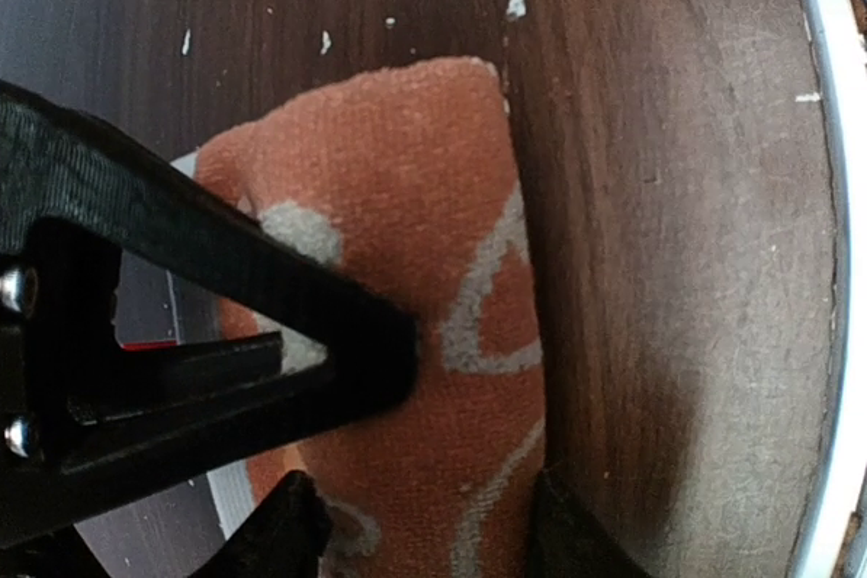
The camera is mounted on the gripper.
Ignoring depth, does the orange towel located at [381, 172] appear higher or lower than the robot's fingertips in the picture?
higher
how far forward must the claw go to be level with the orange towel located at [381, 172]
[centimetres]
1.2 centimetres
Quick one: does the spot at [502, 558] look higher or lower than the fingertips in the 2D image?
lower
